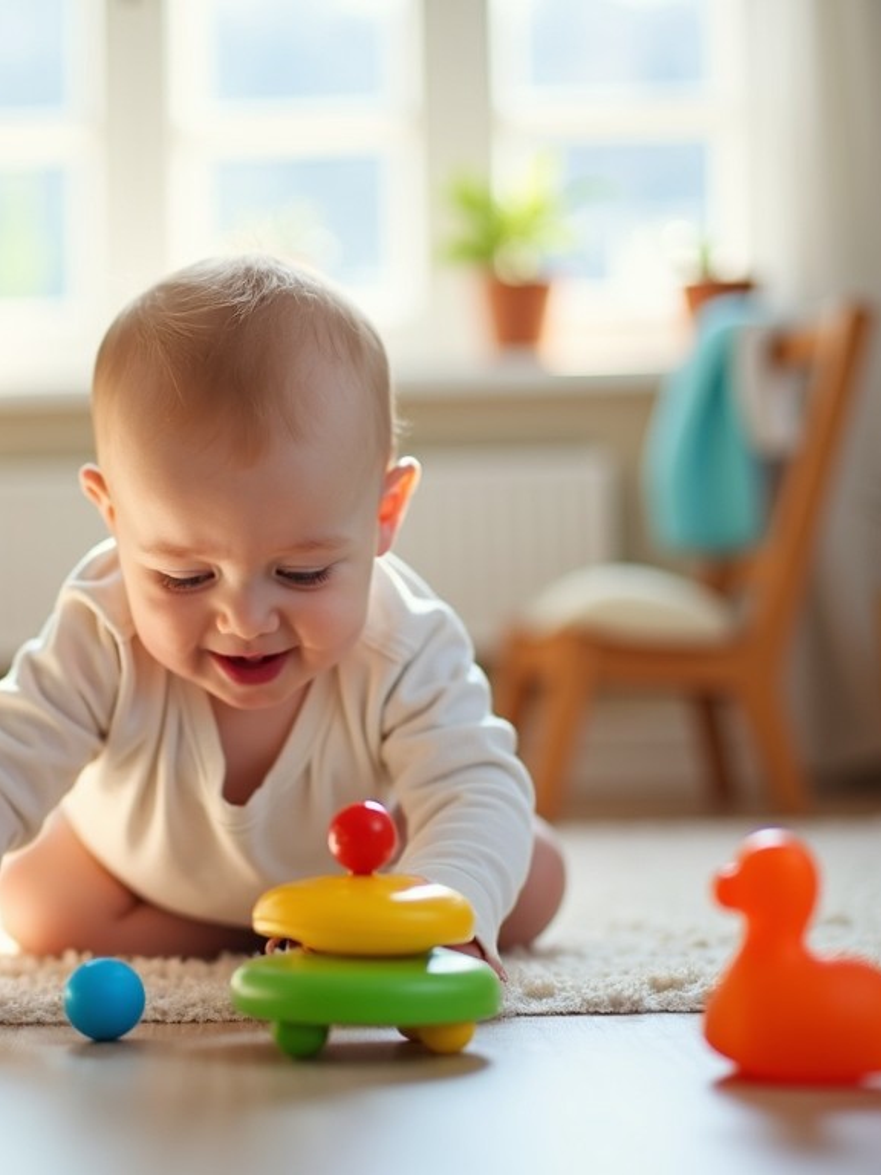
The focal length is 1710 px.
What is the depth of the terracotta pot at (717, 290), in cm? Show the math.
Edge pixels: (687, 309), (753, 280)
Physical size ≈ 13.8 cm
Size in the image = √((753 − 687)² + (309 − 280)²) = 72 px
Depth = focal length × physical size / size in the image = 1710 × 13.8 / 72 = 327.8 cm
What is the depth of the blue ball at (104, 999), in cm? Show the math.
Edge pixels: (104, 957), (104, 1042)
Physical size ≈ 4.8 cm
Size in the image = 1042 − 957 = 85 px
Depth = focal length × physical size / size in the image = 1710 × 4.8 / 85 = 96.6 cm
